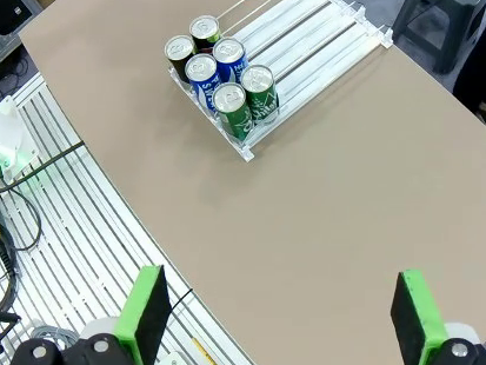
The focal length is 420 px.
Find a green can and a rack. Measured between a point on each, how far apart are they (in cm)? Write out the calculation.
Green can: pixel (257, 79), depth ≈ 64.8 cm
Rack: pixel (312, 37), depth ≈ 82.6 cm
Gap in the image plane ≈ 16.1 cm
Depth gap = 82.6 - 64.8 = 17.8 cm
Total distance = sqrt(gap in the image plane^2 + depth gap^2) = sqrt(16.1^2 + 17.8^2) = 24.0 cm
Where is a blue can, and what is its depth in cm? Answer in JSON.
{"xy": [228, 52], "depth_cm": 66.7}
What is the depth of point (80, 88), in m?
0.84
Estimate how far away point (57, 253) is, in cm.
86.0
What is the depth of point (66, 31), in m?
0.90
